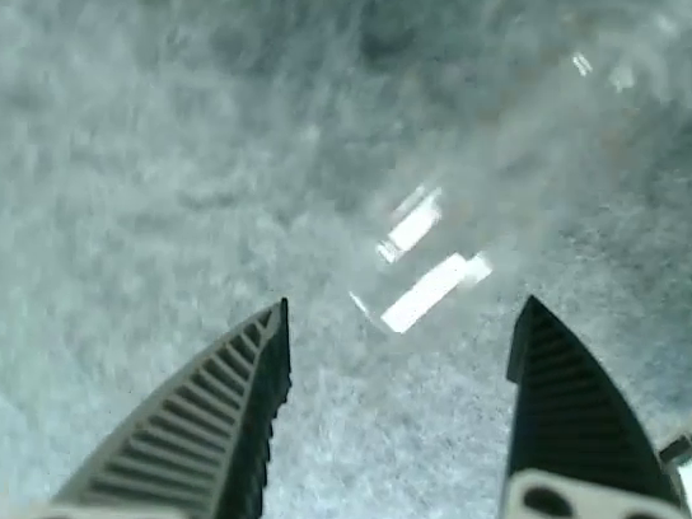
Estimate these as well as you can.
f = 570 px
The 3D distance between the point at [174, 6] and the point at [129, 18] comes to 0.014 m.
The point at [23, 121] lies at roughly 0.180 m from the camera.
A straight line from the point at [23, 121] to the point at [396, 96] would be 0.116 m long.
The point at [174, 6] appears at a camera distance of 0.161 m.
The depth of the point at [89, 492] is 0.081 m.
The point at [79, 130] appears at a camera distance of 0.179 m.
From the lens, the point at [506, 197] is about 0.173 m away.
